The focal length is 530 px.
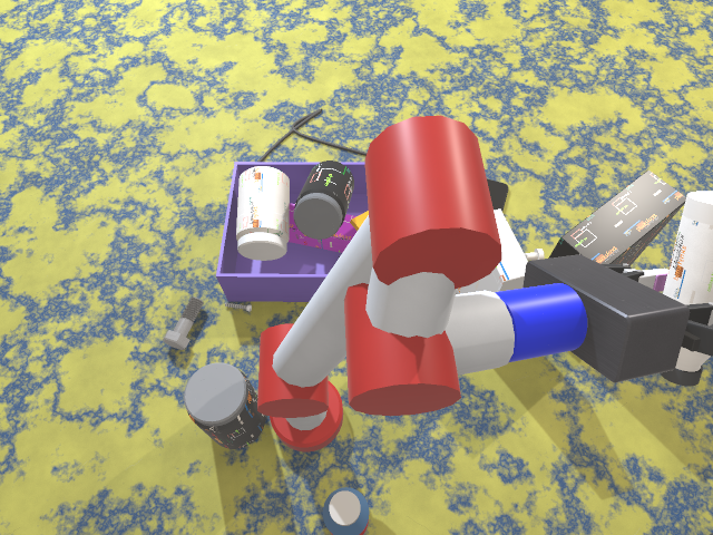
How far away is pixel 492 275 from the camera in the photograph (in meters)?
0.607

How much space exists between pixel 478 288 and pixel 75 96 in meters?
0.828

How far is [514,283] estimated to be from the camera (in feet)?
1.949

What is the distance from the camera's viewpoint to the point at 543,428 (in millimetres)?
683

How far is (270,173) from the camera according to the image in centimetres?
74.6

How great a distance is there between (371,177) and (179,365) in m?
0.527

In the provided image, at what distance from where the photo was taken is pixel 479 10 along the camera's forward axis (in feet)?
3.641

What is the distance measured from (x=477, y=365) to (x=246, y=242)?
440 millimetres

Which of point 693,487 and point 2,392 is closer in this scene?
point 693,487

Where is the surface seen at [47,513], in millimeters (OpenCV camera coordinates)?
(-371, 295, 639)

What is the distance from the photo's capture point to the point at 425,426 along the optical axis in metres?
0.686

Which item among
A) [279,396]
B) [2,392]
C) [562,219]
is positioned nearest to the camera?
[279,396]

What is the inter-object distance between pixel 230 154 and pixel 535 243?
528 millimetres

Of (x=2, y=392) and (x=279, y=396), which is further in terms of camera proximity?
(x=2, y=392)

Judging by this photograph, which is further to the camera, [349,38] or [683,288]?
[349,38]

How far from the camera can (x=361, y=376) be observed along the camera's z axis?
31.7 cm

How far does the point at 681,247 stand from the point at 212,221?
652 mm

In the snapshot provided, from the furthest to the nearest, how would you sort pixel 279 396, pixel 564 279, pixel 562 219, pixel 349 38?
1. pixel 349 38
2. pixel 562 219
3. pixel 279 396
4. pixel 564 279

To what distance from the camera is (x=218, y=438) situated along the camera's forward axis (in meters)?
0.617

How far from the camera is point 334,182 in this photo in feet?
2.429

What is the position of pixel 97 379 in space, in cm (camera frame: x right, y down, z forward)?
(-35.1, 15.2, 72.1)

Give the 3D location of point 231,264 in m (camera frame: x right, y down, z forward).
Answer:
(-0.183, -0.004, 0.776)

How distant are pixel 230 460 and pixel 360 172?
17.74 inches
